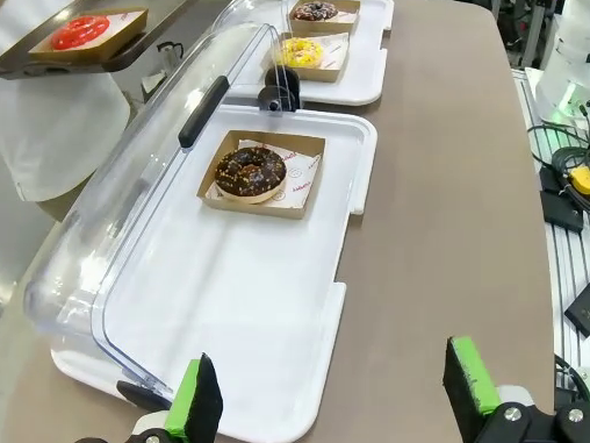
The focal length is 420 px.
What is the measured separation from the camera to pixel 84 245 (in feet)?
0.98

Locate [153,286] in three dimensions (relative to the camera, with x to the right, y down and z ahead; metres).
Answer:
(-0.166, 0.076, 0.473)

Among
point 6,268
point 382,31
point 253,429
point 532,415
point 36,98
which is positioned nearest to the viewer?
point 532,415

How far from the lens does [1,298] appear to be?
4.947 ft

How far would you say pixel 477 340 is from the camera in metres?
0.41

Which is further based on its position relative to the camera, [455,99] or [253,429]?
[455,99]

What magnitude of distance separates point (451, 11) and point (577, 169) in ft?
1.58

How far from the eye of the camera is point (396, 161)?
1.895 feet

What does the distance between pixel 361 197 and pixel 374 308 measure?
0.455 ft

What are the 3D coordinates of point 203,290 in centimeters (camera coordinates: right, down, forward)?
(-10.3, 7.7, 46.5)

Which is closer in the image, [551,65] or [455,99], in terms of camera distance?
[455,99]

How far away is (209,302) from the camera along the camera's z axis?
0.46 m

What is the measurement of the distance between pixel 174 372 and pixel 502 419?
0.38 m

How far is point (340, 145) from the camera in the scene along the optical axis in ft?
1.92

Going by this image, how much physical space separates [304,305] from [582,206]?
0.58 m

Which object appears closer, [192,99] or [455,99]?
[192,99]

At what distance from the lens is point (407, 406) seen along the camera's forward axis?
37.6cm

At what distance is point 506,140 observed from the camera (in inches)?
23.57

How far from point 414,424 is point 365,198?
0.27m

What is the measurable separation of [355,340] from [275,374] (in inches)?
3.59

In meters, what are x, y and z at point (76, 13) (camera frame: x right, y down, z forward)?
(-0.400, -0.384, 0.636)

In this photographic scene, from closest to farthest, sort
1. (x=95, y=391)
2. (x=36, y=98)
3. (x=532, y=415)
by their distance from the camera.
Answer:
(x=532, y=415), (x=95, y=391), (x=36, y=98)

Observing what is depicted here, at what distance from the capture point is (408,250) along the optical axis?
487mm
